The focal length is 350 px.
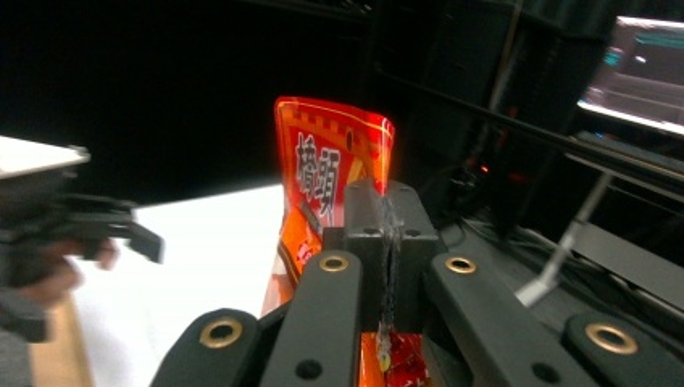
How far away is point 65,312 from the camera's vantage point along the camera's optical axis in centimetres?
42.2

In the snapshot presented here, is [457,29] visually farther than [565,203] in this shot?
No

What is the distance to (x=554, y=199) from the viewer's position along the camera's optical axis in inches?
74.58

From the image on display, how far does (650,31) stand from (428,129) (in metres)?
0.857

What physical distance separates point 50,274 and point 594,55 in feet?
5.805

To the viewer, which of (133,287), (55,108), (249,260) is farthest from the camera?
(55,108)

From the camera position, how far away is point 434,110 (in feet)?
5.374

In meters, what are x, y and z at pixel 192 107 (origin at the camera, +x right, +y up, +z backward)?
(-0.508, 0.294, -1.198)

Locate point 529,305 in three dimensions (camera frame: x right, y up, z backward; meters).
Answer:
(0.837, -0.500, -1.547)

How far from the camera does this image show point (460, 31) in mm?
1542

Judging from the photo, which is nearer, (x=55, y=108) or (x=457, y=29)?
(x=55, y=108)

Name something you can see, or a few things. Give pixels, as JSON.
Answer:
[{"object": "bag", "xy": [326, 165]}]

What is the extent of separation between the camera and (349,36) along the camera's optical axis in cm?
148.9

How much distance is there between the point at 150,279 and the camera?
47.5cm

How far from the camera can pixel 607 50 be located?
1.332 m

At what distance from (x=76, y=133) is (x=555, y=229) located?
2.208m

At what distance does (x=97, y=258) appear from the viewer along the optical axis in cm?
30.4

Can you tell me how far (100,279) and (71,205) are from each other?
0.210m
